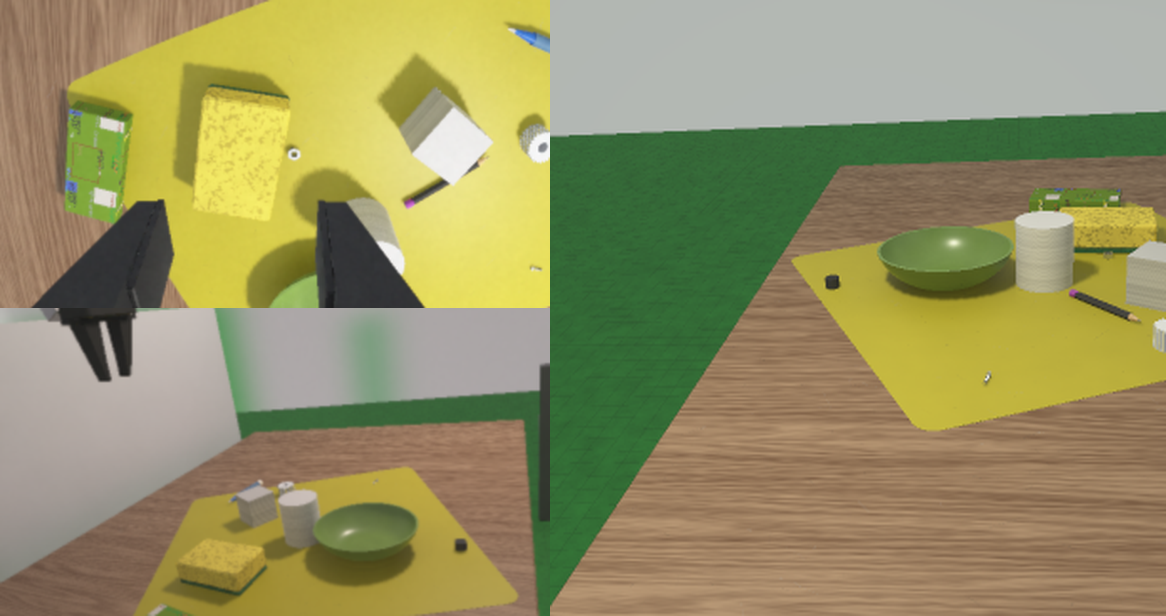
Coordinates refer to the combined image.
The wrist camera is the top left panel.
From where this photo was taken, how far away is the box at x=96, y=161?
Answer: Roughly 39.5 cm
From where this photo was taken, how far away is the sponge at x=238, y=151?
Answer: Roughly 37.5 cm
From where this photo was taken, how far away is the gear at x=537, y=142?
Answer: Roughly 38.3 cm
